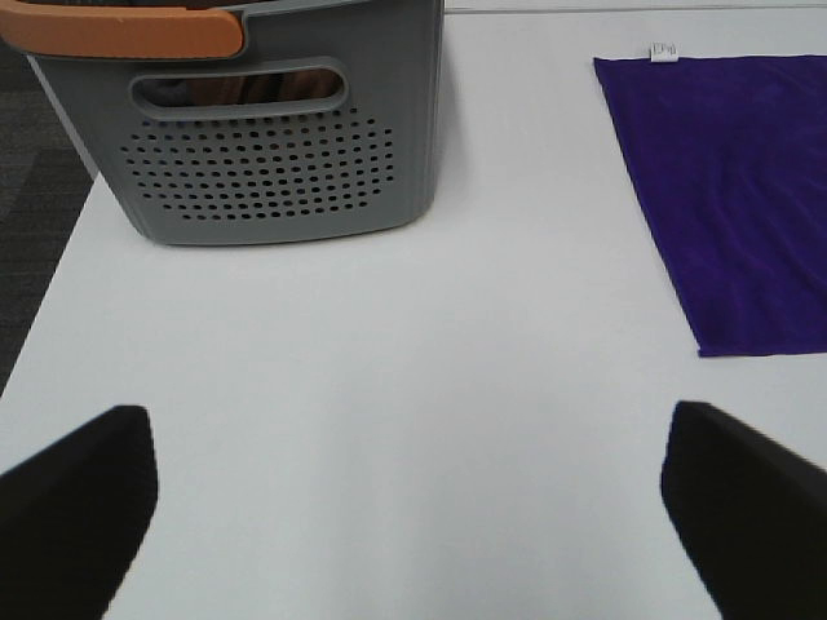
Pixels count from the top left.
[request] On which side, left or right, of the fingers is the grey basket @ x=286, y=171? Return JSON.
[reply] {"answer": "left"}
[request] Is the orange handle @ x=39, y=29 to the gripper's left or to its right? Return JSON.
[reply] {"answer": "left"}
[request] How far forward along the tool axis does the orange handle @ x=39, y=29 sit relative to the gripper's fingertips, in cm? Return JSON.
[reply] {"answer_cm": 24.9}
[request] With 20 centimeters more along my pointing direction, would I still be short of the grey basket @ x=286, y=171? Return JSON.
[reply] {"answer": true}
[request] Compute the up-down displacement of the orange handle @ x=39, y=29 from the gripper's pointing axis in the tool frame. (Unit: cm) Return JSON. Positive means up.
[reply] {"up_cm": 7.7}
